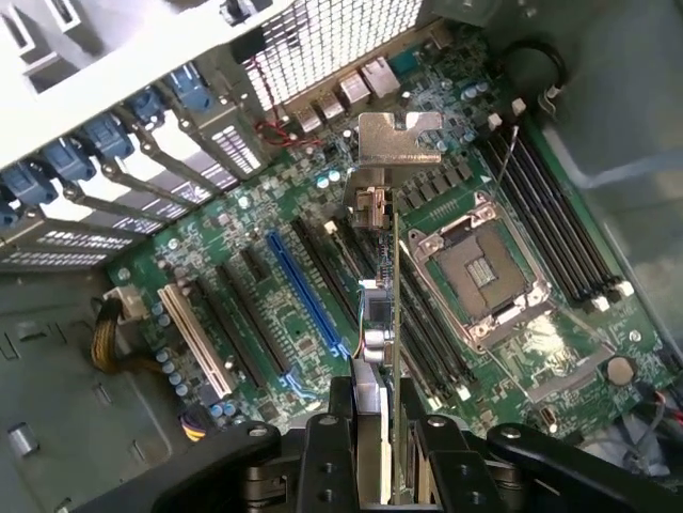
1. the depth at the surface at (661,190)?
236 millimetres
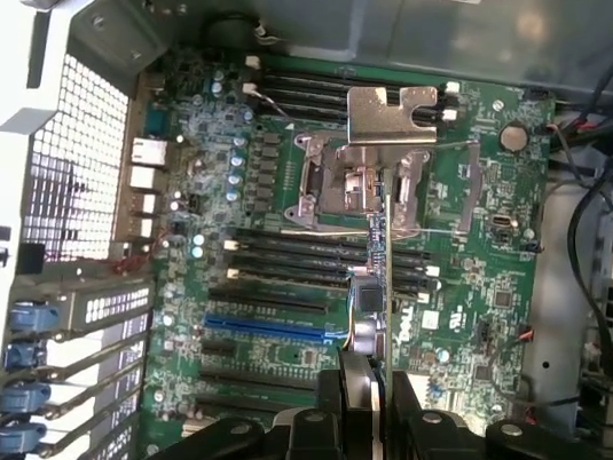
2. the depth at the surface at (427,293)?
317 millimetres
